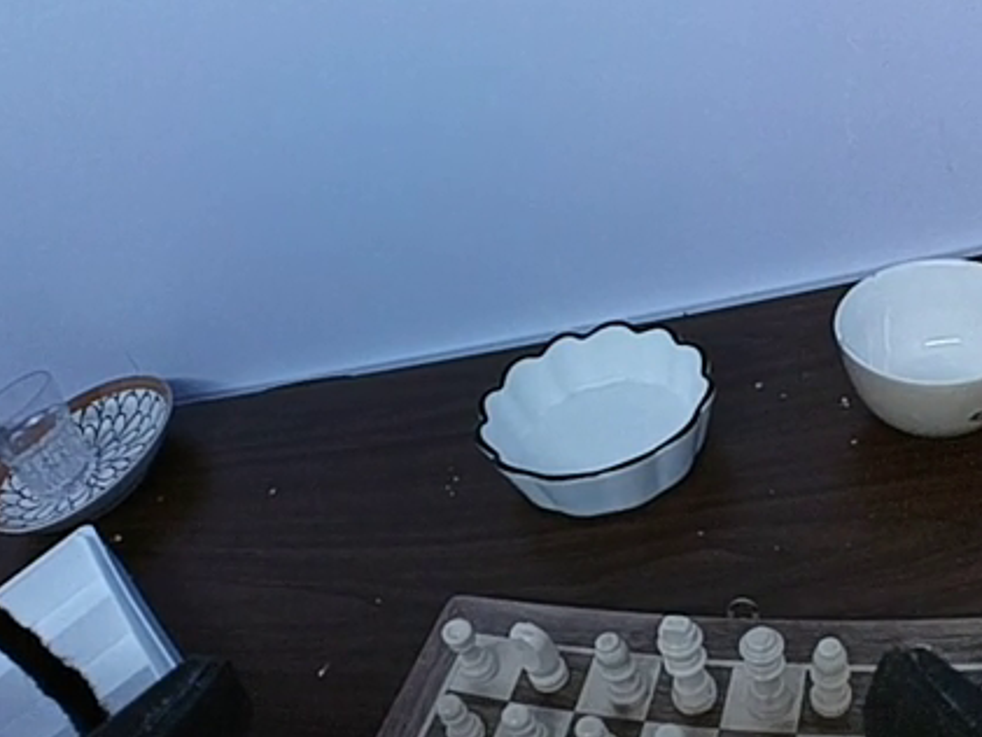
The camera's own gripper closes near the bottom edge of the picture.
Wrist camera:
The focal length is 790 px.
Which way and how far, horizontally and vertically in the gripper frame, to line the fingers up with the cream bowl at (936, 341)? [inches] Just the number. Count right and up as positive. (8.8, -4.3)
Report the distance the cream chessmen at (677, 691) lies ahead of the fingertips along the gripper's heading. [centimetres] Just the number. 13.0
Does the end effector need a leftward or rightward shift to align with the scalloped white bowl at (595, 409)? right
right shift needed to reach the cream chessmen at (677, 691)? Yes.
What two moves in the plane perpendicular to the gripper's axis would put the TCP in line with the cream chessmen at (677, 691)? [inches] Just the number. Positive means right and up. (1.9, -6.7)
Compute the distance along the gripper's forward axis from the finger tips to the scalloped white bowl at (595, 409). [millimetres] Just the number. 363
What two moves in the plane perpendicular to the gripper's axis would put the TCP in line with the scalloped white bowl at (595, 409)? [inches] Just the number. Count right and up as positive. (1.1, -7.2)
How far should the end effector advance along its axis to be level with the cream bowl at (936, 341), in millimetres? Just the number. 310
